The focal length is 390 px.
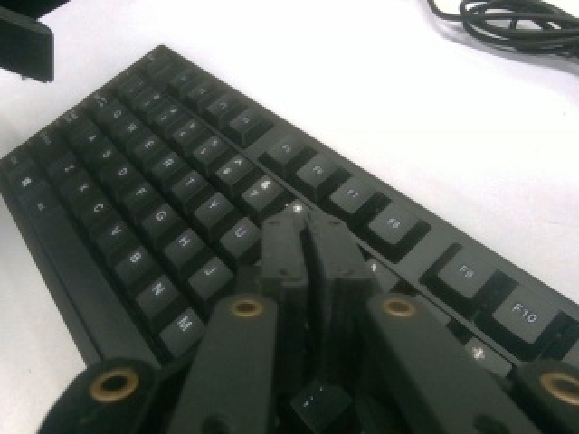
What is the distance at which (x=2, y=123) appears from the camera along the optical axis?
0.260 m

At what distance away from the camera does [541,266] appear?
0.148 meters

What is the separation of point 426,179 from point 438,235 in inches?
1.83

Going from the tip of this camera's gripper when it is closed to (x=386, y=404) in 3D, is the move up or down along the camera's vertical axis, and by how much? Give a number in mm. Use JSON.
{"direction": "down", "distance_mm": 24}

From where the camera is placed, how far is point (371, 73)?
0.223 meters

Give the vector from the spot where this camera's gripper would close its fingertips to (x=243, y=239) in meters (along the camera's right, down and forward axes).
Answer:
(-0.019, 0.002, 0.036)

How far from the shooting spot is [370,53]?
23.3 centimetres

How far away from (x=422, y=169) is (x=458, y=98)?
4.9 centimetres

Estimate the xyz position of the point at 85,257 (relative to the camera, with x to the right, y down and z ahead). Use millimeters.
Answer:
(-86, 17, 161)

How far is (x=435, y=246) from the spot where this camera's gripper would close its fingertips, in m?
0.053

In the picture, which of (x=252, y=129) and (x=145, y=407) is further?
(x=252, y=129)

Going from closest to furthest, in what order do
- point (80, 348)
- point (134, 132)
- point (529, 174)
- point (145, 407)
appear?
point (145, 407) → point (80, 348) → point (529, 174) → point (134, 132)

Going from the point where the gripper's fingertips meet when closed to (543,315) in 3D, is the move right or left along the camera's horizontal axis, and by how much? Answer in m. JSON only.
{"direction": "right", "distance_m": 0.071}

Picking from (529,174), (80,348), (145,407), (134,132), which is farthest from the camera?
(134,132)

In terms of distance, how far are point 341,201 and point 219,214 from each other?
4.8 centimetres

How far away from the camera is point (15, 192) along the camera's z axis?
0.194 m

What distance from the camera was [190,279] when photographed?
144 mm

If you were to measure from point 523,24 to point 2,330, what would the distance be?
302 mm

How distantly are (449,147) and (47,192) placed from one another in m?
0.194

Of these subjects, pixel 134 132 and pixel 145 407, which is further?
pixel 134 132

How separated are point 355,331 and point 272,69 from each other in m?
0.202

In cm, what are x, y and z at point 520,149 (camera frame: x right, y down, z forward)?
(10.0, -3.0, 17.7)

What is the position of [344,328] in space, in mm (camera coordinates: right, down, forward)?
(10, 21, 76)

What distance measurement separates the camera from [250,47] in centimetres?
25.8

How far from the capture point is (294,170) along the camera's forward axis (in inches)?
6.52

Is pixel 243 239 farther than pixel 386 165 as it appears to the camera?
No

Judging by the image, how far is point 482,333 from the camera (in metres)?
0.119
